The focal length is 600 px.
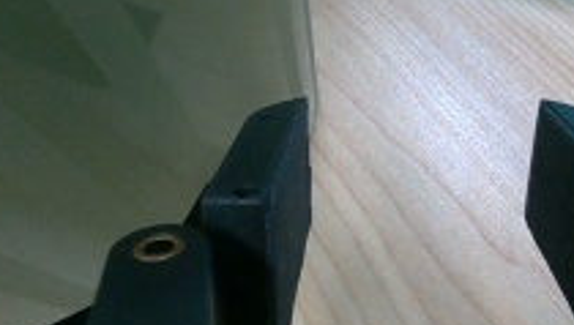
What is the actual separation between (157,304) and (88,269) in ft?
0.455

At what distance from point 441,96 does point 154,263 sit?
0.137 metres

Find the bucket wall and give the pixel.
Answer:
(31, 42)

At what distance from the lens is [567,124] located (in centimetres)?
8.7

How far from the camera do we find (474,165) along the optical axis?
0.569ft

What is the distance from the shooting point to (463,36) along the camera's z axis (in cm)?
19.5

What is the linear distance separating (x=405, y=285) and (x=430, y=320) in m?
0.011

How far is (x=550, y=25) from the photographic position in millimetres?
190

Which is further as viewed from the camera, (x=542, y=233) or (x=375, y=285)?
(x=375, y=285)

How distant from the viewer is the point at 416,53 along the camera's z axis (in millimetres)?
195

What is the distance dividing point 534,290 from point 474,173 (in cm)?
3.7

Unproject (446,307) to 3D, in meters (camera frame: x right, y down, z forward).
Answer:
(0.043, 0.039, 0.157)

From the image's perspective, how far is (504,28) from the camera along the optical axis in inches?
7.60

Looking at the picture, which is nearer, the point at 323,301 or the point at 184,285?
the point at 184,285

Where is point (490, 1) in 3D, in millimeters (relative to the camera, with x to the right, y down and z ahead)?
(72, -57, 200)

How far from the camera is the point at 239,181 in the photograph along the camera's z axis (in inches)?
3.10

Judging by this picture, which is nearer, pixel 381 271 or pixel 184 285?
pixel 184 285

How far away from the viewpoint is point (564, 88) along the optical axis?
17.9 cm
